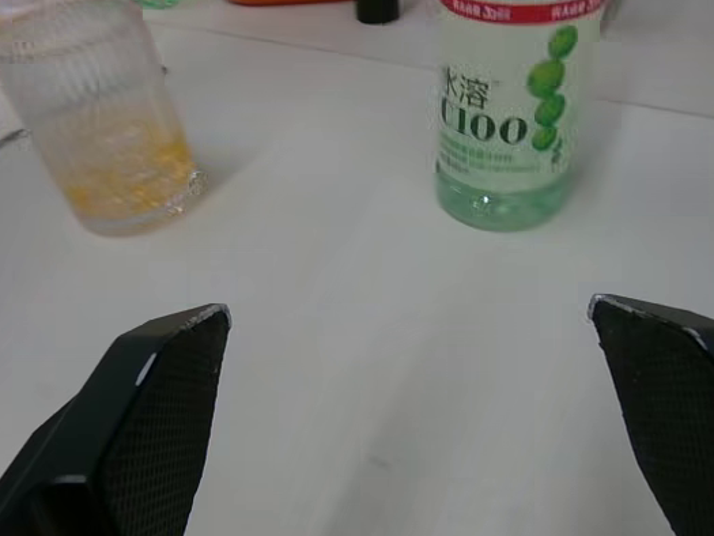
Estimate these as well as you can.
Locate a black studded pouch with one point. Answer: Can't see any black studded pouch.
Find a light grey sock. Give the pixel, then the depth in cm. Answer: No light grey sock visible.
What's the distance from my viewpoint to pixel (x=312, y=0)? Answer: About 48.5 centimetres.
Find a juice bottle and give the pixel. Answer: (x=509, y=104)
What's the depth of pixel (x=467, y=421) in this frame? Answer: About 17.9 centimetres.
